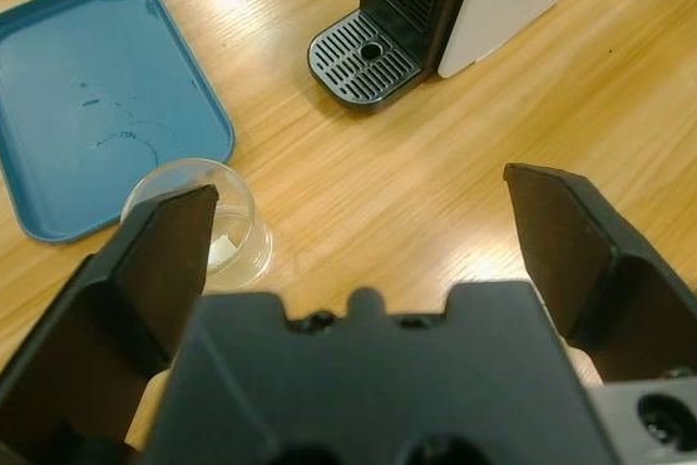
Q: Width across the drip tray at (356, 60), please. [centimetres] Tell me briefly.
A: Somewhere near 8.1 cm.
